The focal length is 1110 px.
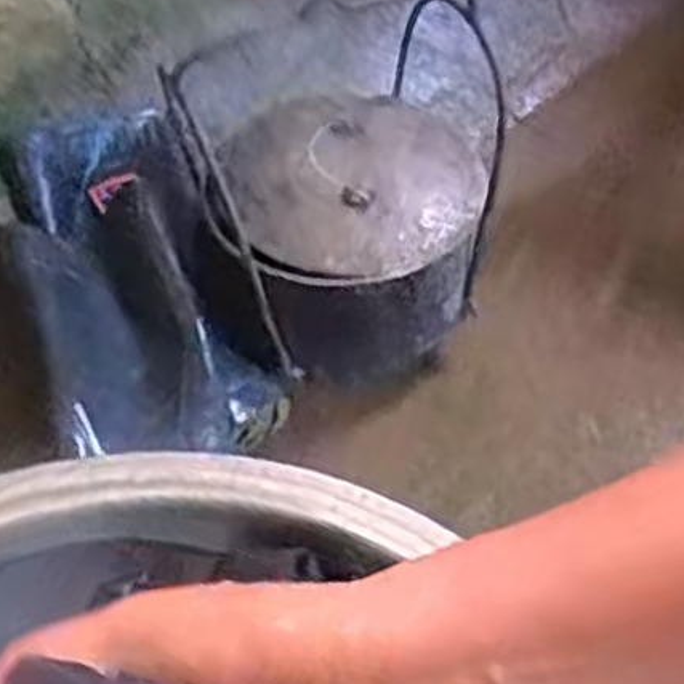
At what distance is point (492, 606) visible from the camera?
30.7 cm

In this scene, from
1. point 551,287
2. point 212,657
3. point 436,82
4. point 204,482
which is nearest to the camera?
point 212,657

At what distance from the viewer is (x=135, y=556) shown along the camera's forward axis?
751 mm

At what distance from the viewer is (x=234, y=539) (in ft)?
2.447

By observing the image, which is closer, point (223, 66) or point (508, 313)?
point (508, 313)

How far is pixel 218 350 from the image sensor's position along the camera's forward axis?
956 mm

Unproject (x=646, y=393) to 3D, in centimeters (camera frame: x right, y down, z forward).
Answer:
(27.4, 4.6, 100.3)

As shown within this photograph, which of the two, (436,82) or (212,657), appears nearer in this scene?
(212,657)

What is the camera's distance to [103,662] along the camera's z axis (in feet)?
1.015

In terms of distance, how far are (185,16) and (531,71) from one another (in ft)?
1.468

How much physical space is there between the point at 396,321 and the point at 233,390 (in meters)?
0.153

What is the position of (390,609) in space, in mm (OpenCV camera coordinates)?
(13, 75, 315)

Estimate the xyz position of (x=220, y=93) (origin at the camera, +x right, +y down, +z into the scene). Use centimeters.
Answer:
(-13.0, -26.5, 117.4)

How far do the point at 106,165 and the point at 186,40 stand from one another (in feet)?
0.650

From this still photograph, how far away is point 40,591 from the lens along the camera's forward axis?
2.459 feet

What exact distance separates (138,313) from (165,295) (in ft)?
0.093

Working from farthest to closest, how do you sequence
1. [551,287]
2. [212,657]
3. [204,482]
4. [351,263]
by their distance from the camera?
[551,287]
[351,263]
[204,482]
[212,657]

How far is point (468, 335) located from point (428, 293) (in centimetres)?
9.0

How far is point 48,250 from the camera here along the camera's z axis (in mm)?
1004

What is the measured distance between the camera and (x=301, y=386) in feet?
3.294

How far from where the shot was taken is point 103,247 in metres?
1.018

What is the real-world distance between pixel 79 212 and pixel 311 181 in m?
0.240

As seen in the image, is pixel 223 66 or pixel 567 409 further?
pixel 223 66
